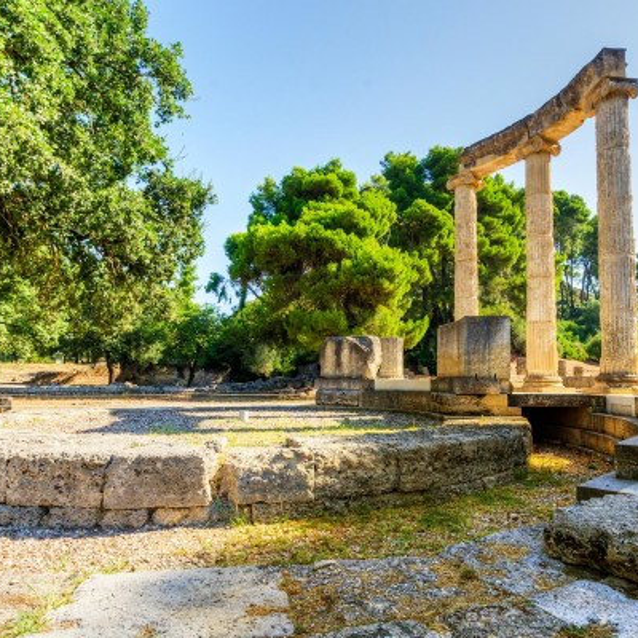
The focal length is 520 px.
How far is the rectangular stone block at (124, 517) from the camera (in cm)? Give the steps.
Edge pixels: (101, 519), (148, 518)
Physical size ≈ 37.1 cm
Size in the image = √((148 − 101)² + (519 − 518)²) = 47 px
Distance = focal length × physical size ÷ size in the image = 520 × 37.1 ÷ 47 = 410.5 cm
